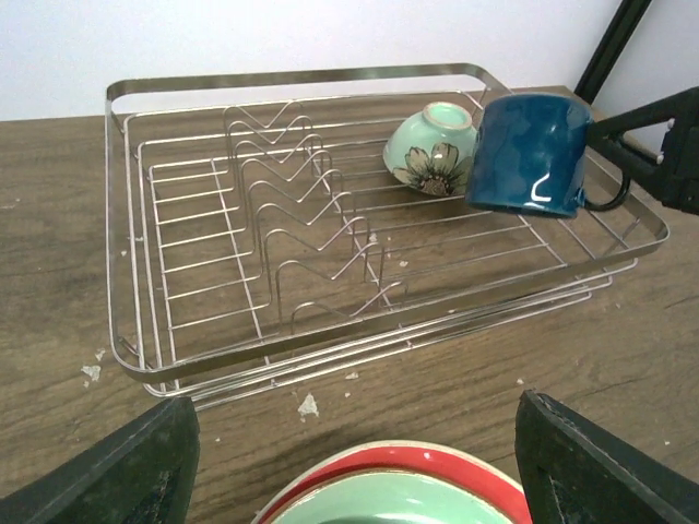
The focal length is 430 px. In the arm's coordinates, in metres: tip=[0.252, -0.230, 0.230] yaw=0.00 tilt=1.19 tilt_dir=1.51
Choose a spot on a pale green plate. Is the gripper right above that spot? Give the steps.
Pale green plate: at (375, 497)
Where the gripper would land: below the picture
Offset right in the picture ≈ 0.033 m
Offset up in the picture ≈ 0.029 m
Picture right, in the arm's axes = (cos(yaw), sin(yaw)) = (cos(0.00), sin(0.00)) = (1.000, 0.000)
Picture up, in the arm's axes = (-sin(yaw), cos(yaw)) = (0.000, 1.000)
Move = offset right × picture right + offset up × picture up = 0.033 × (1.000, 0.000) + 0.029 × (0.000, 1.000) = (0.033, 0.029) m
Target = tip + move = (0.252, -0.230) + (0.033, 0.029) = (0.285, -0.201) m
Distance to move = √(0.033² + 0.029²) = 0.044 m
Lined up (within 0.02 m)? 0.044 ≥ 0.02, so no
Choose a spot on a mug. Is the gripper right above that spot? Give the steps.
Mug: at (528, 171)
Where the gripper would land: below the picture
Offset right in the picture ≈ 0.136 m
Offset up in the picture ≈ 0.222 m
Picture right, in the arm's axes = (cos(yaw), sin(yaw)) = (cos(0.00), sin(0.00)) = (1.000, 0.000)
Picture up, in the arm's axes = (-sin(yaw), cos(yaw)) = (0.000, 1.000)
Move = offset right × picture right + offset up × picture up = 0.136 × (1.000, 0.000) + 0.222 × (0.000, 1.000) = (0.136, 0.222) m
Target = tip + move = (0.252, -0.230) + (0.136, 0.222) = (0.388, -0.008) m
Distance to move = √(0.136² + 0.222²) = 0.260 m
Lined up (within 0.02 m)? 0.260 ≥ 0.02, so no
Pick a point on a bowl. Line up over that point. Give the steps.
Bowl: at (428, 153)
Where the gripper would land: below the picture
Offset right in the picture ≈ 0.098 m
Offset up in the picture ≈ 0.356 m
Picture right, in the arm's axes = (cos(yaw), sin(yaw)) = (cos(0.00), sin(0.00)) = (1.000, 0.000)
Picture up, in the arm's axes = (-sin(yaw), cos(yaw)) = (0.000, 1.000)
Move = offset right × picture right + offset up × picture up = 0.098 × (1.000, 0.000) + 0.356 × (0.000, 1.000) = (0.098, 0.356) m
Target = tip + move = (0.252, -0.230) + (0.098, 0.356) = (0.350, 0.126) m
Distance to move = √(0.098² + 0.356²) = 0.369 m
Lined up before moving (within 0.02 m)? 0.369 ≥ 0.02, so no
